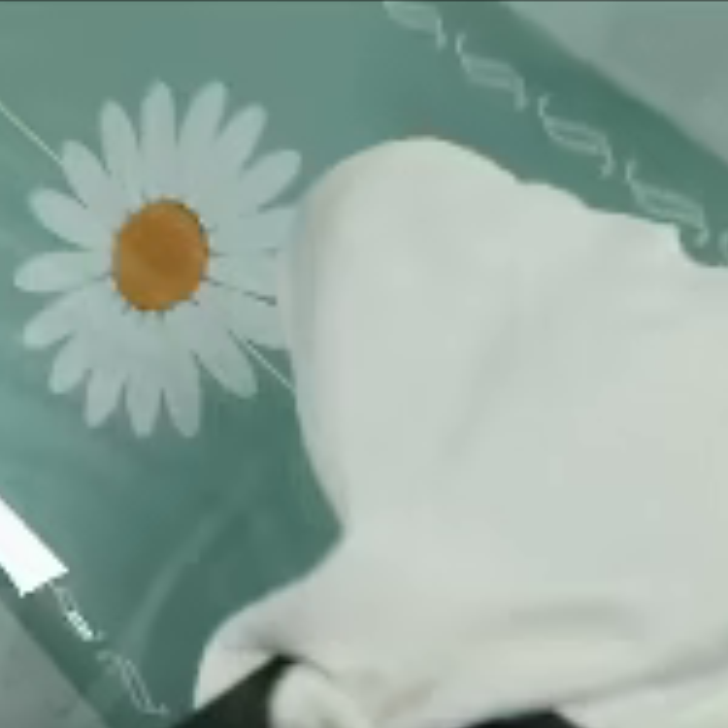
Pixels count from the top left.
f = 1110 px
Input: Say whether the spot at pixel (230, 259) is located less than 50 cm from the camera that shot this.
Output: yes
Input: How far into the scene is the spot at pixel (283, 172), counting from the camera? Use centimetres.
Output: 39.5 cm
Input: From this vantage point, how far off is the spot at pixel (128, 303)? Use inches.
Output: 16.4 in
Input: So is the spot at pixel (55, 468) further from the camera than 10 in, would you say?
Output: yes
